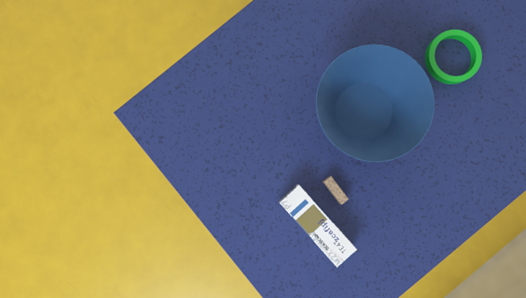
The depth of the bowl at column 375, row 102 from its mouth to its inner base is 99 mm.
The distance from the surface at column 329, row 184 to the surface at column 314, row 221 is 75 mm.
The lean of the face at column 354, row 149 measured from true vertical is 25 degrees.
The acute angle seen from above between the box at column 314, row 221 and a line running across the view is 48 degrees.
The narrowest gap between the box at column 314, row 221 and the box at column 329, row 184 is 34 mm.
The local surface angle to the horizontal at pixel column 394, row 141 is 65 degrees.
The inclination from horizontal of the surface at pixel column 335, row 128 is 64 degrees.
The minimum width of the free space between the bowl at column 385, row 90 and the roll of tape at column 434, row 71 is 71 mm.
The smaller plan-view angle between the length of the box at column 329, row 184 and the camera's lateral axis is 53 degrees.
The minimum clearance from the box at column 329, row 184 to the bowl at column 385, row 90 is 64 mm.
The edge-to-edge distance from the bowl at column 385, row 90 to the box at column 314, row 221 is 98 mm.
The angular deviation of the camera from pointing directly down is 3 degrees.
